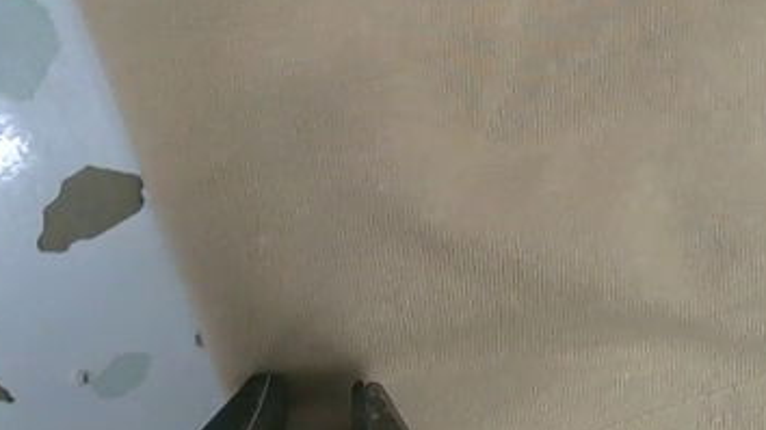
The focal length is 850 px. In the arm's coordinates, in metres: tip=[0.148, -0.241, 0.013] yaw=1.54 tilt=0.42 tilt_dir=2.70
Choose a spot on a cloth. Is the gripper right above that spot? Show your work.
Cloth: at (576, 85)
Where the gripper would land: (310, 373)
Gap right in the image ~ 0.045 m
Gap up in the image ~ 0.051 m
Image right, in the arm's axes = (cos(yaw), sin(yaw)) = (cos(1.54), sin(1.54)) = (0.031, 1.000)
Image up, in the arm's axes = (-sin(yaw), cos(yaw)) = (-1.000, 0.031)
Move = gap right * image right + gap up * image up = 0.045 * (0.031, 1.000) + 0.051 * (-1.000, 0.031) = (-0.050, 0.047) m
Target = tip + move = (0.148, -0.241) + (-0.050, 0.047) = (0.098, -0.194) m
Length of the move = sqrt((-0.050)**2 + 0.047**2) = 0.069 m
Lined up (within 0.02 m)? 0.069 >= 0.02, so no
